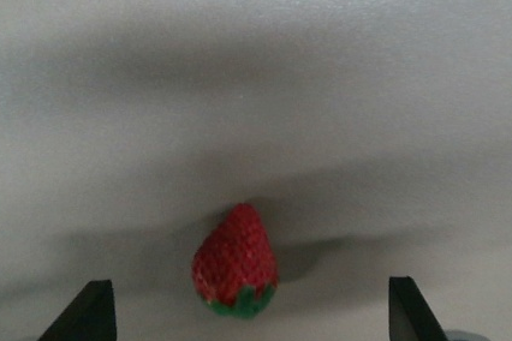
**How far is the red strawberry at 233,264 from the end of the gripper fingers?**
It's 11 mm.

